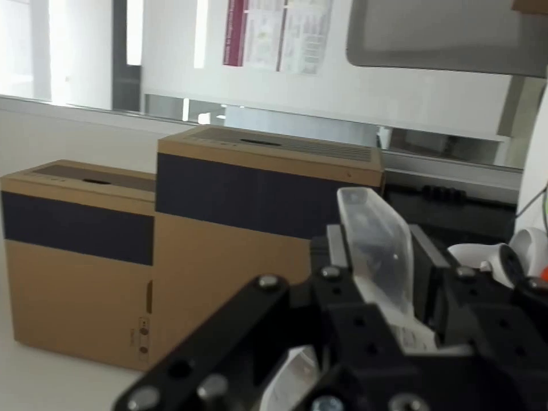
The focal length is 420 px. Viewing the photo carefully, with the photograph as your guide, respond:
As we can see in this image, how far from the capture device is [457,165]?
1.202 meters

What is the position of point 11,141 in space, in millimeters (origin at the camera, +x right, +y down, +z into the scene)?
(-858, -210, 1413)

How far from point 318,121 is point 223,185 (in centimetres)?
153.6

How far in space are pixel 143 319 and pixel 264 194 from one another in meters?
0.478

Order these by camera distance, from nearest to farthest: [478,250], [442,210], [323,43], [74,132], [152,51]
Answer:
[478,250]
[442,210]
[74,132]
[323,43]
[152,51]

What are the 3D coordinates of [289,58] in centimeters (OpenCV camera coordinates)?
(8.2, -78.3, 222.6)

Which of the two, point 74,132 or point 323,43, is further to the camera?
point 323,43

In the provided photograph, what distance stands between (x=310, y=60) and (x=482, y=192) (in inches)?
52.62

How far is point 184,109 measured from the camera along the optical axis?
2.419 metres

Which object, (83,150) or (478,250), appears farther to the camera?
(83,150)

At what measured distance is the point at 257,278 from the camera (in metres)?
0.121

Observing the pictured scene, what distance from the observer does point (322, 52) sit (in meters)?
2.191

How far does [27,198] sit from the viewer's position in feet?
3.485

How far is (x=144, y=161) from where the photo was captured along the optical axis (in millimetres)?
1239

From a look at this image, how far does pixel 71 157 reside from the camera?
52.73 inches

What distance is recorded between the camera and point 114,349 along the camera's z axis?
115.0 cm

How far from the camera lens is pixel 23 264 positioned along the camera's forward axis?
1.133m

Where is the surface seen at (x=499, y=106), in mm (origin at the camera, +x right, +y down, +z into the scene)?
(1200, -527, 2173)

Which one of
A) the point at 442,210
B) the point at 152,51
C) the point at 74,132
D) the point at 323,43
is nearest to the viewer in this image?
the point at 442,210

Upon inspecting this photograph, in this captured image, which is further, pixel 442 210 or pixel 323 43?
pixel 323 43

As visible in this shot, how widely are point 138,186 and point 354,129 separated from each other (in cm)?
151.0

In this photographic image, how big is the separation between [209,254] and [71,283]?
411 millimetres

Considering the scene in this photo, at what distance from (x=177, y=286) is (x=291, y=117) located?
60.53 inches
